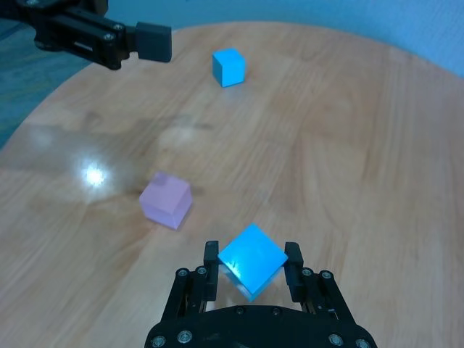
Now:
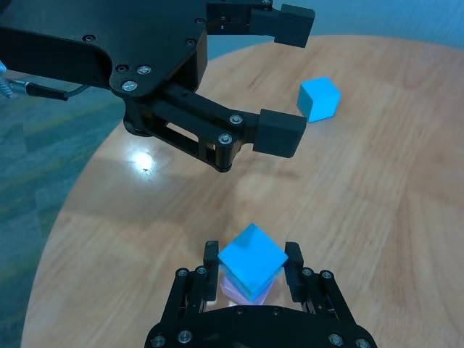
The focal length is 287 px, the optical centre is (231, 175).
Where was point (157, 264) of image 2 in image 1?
[87, 202]
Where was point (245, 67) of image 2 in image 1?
hidden
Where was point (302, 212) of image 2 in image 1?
[215, 153]
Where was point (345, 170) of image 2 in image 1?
[251, 121]
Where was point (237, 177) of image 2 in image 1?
[160, 131]
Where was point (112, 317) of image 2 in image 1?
[44, 246]
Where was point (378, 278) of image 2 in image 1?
[275, 194]
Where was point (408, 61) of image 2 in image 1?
[306, 40]
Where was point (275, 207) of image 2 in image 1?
[192, 151]
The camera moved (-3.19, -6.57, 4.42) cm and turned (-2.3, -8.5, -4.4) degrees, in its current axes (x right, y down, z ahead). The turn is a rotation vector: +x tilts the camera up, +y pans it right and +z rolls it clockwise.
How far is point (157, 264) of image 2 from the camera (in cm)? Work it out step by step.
Match in image 1: (87, 202)
Lens distortion: small
With the camera's turn undone = (87, 202) rotated by (2.3, 8.5, 4.4) degrees = (136, 180)
Parallax in y = 180 - 264 = -84 px
Pixels from centre = 180 - 175 = 5 px
Depth = (focal length · move down - pixels from centre · move ahead) / parallax = (287 · (-6.57) - 5 · 4.42) / (-84) = (-1885.59 - 22.1) / (-84) = -1907.69 / (-84) = 22.7 cm
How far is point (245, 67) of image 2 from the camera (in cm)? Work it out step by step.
Match in image 1: hidden, so can't triangulate
Estimated depth ≈ 36.2 cm
